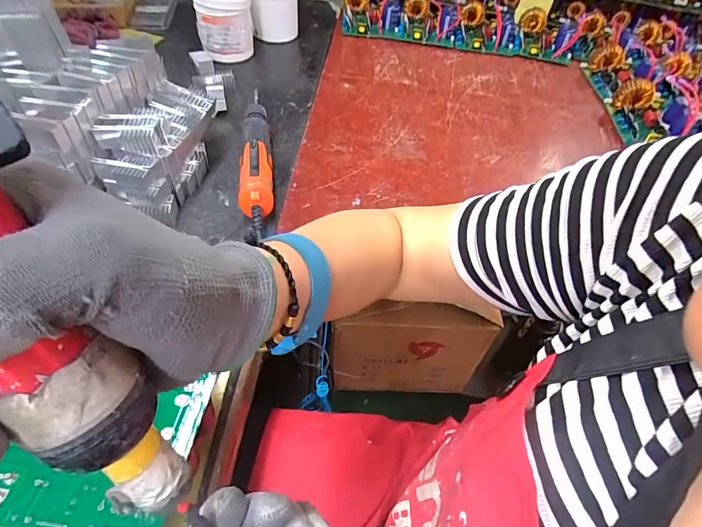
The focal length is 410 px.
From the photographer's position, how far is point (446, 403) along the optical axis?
1160 mm

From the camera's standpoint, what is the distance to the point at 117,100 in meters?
0.494

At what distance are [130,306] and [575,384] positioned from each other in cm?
21.1

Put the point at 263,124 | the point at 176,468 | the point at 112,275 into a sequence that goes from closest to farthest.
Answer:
the point at 112,275
the point at 176,468
the point at 263,124

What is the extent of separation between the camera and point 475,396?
1146mm

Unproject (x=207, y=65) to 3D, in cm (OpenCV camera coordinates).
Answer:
(-25.6, -35.4, 74.1)

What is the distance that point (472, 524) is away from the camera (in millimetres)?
224

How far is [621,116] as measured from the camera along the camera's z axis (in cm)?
72.4

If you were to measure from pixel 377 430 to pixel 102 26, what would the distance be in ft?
2.996

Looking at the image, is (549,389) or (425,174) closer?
(549,389)

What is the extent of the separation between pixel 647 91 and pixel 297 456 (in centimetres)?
81.4

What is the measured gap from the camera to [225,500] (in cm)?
19.6

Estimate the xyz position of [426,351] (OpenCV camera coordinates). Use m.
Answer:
(0.167, 0.195, 0.920)

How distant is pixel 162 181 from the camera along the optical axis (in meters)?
0.479

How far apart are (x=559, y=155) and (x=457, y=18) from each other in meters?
0.473

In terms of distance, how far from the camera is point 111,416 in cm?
13.2

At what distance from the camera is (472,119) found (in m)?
0.716

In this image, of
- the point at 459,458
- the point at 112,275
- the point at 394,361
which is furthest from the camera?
the point at 394,361

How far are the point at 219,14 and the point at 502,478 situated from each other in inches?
32.26

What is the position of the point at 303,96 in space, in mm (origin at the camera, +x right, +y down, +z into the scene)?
(-84, -291, 724)

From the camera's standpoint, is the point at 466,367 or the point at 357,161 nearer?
the point at 357,161

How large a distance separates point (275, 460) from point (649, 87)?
0.842 m

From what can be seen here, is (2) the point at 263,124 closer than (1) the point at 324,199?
No
